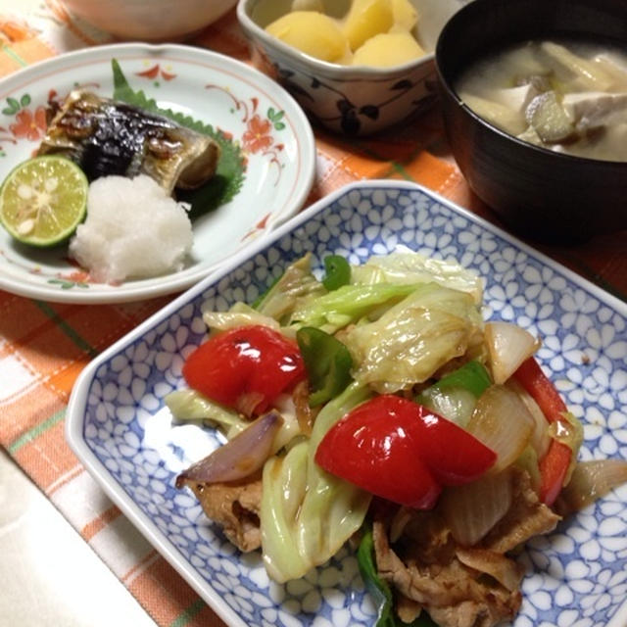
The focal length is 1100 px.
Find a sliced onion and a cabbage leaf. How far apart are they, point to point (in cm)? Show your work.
Sliced onion: pixel (237, 454), depth ≈ 39.2 cm
Cabbage leaf: pixel (309, 501), depth ≈ 38.0 cm
Offset across the image ≈ 2.9 cm
Depth offset = 39.2 - 38.0 = 1.2 cm
Total distance = √(offset across the image² + depth offset²) = √(2.9² + 1.2²) = 3.1 cm
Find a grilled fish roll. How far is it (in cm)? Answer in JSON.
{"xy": [128, 143], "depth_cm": 52.9}
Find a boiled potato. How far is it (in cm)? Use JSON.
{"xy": [312, 34], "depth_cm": 55.3}
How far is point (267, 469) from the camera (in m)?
0.391
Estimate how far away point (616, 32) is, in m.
0.516
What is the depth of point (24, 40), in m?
0.651
